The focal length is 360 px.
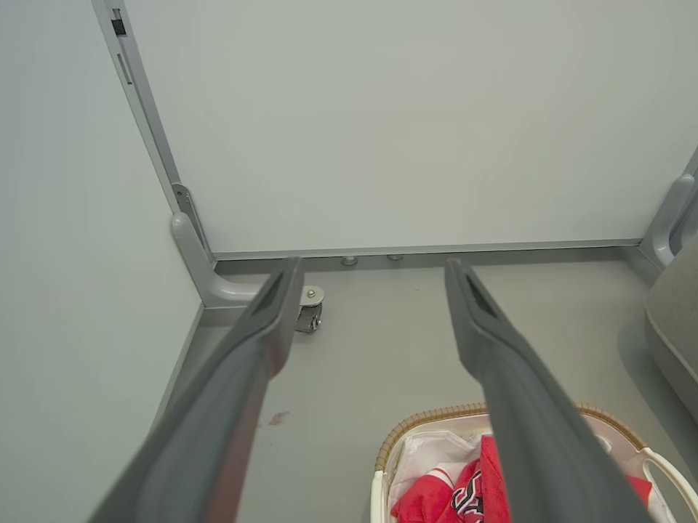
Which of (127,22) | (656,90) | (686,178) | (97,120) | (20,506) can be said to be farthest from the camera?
(686,178)

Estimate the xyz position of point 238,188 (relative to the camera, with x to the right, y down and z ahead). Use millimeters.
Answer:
(-194, -130, 633)

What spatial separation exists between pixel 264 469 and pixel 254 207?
0.425 meters

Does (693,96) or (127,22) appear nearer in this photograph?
(127,22)

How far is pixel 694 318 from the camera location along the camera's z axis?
44.8 cm

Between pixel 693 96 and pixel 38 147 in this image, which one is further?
pixel 693 96

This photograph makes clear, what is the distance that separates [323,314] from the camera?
2.313 ft

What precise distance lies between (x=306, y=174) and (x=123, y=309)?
34.6cm

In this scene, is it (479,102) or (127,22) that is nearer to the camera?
(127,22)

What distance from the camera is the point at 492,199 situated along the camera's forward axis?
2.184ft

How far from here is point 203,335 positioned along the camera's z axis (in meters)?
0.677

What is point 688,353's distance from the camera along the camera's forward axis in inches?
18.12

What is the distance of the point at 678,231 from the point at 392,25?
740mm

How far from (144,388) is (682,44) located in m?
0.921

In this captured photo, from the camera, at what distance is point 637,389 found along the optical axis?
0.559 meters

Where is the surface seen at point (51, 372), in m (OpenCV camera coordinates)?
(-0.259, 0.097, 0.311)

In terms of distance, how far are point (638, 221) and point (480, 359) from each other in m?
0.864

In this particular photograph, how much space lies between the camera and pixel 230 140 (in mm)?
577

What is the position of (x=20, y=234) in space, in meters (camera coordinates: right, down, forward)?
(-0.262, -0.021, 0.283)

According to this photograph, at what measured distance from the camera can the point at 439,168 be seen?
2.036 ft

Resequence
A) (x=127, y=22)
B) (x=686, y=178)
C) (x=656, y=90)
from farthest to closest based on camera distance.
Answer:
(x=686, y=178) > (x=656, y=90) > (x=127, y=22)

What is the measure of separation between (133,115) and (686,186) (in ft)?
3.108

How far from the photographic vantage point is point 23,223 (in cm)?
28.5
